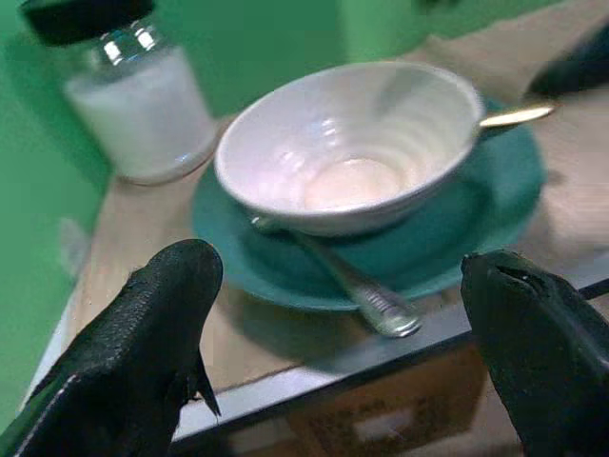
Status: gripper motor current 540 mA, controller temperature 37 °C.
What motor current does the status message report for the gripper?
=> 540 mA
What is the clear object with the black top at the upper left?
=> It is a jar with a black lid and white contents.
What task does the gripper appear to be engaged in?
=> The gripper appears to be reaching toward the tableware on the shelf.
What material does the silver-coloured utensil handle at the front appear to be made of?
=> It appears to be made of metal.
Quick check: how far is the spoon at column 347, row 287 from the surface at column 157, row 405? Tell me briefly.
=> Around 13.2 centimetres.
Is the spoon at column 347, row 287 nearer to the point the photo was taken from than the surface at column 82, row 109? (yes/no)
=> Yes.
